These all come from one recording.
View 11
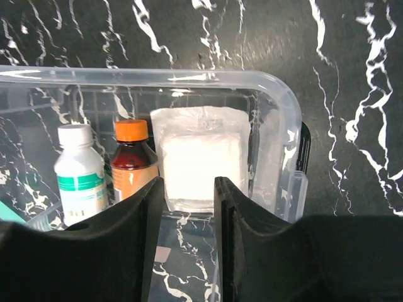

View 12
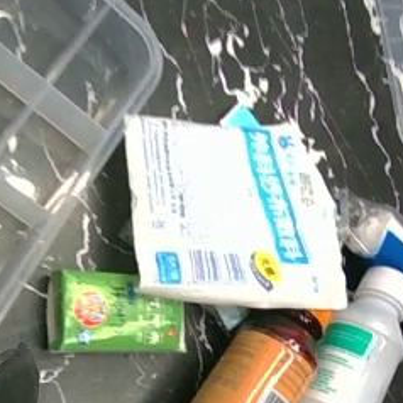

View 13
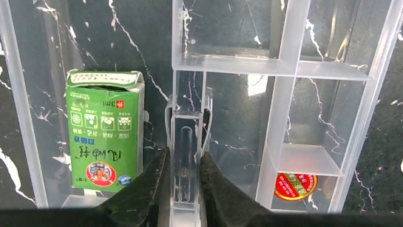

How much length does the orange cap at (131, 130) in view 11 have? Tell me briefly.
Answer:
It measures roughly 1.1 inches.
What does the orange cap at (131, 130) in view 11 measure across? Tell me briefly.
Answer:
About 0.7 inches, judging by the image.
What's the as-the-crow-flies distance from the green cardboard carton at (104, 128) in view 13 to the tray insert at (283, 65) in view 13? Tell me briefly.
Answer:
About 3.3 inches apart.
